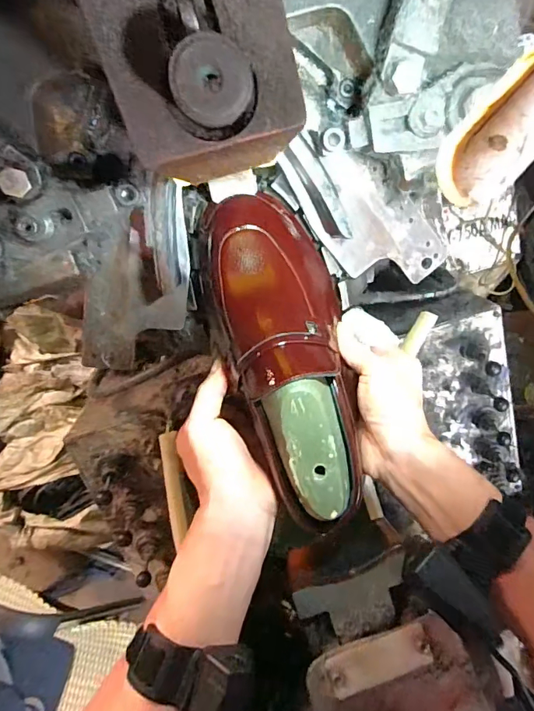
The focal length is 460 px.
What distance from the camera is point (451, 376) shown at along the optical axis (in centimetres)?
71.1

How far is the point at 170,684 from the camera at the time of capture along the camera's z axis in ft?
1.071

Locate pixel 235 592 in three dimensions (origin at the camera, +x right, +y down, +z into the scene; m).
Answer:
(-0.021, 0.171, 0.349)

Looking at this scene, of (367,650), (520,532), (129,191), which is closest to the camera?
(129,191)

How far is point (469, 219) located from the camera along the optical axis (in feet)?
2.823

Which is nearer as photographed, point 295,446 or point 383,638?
point 295,446

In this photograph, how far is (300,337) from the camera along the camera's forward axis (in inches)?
13.83

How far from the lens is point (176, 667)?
1.078 feet

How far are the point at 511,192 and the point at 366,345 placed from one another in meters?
0.637

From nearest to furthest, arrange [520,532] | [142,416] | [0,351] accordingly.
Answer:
[520,532] → [142,416] → [0,351]

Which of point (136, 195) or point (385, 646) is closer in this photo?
point (136, 195)

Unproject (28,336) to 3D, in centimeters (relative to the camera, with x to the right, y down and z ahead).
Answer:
(-83.8, -7.5, 170.8)

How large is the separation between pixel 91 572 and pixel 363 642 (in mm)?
1436

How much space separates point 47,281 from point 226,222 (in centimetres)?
14.2

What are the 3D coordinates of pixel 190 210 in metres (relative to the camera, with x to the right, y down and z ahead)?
(-0.062, -0.122, 0.381)

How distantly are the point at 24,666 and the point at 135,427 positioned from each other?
68.2 centimetres

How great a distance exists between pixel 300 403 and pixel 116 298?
18.1 cm

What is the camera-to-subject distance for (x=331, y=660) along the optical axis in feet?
1.268

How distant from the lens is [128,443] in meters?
0.695

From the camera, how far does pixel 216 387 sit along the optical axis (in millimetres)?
372

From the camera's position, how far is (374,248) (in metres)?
0.408

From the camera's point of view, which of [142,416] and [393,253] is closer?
[393,253]

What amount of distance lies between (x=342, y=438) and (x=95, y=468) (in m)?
0.462
